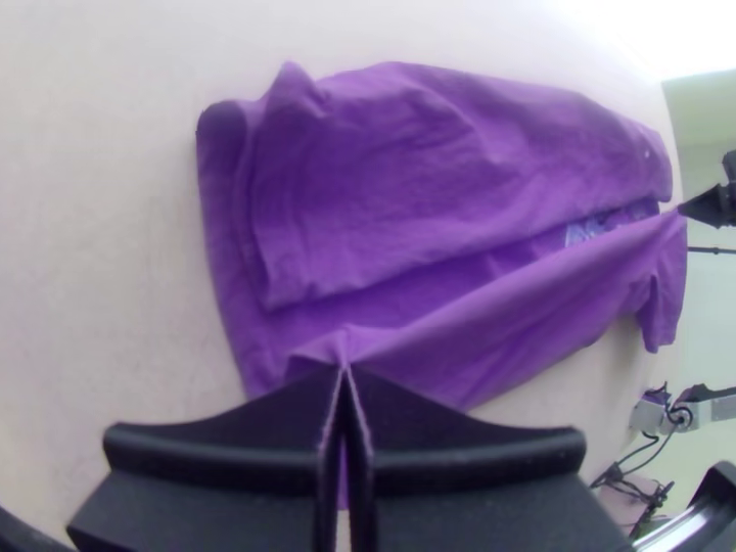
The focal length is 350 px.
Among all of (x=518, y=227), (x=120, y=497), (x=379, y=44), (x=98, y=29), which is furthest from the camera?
(x=518, y=227)

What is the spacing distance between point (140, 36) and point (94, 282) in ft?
0.483

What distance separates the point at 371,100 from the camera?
15.4 centimetres

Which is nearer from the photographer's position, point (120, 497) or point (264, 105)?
point (120, 497)

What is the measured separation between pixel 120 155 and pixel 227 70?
0.254 feet

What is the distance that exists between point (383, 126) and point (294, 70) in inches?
2.36

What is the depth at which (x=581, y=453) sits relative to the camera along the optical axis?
4.3 centimetres

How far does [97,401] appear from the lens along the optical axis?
0.472 ft

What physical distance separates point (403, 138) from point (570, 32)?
37.5 cm

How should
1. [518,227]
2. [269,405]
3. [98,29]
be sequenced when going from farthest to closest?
[518,227] → [98,29] → [269,405]

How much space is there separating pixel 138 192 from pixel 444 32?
24.9cm

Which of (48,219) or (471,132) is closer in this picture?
(48,219)

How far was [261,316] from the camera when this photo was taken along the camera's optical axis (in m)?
0.176

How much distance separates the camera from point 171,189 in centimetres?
15.9

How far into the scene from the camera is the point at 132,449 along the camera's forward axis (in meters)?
0.037

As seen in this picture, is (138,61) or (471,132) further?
(471,132)

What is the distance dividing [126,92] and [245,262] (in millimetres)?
122

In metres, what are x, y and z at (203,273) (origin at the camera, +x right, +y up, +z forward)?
(-0.085, 0.002, 0.169)

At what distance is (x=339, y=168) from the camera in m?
0.173

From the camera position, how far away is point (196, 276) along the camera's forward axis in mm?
168

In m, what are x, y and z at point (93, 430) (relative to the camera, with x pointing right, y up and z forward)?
(-0.155, -0.089, 0.142)

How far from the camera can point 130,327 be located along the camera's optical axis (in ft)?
0.502

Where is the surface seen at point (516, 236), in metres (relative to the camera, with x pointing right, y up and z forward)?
(0.108, 0.029, 0.239)
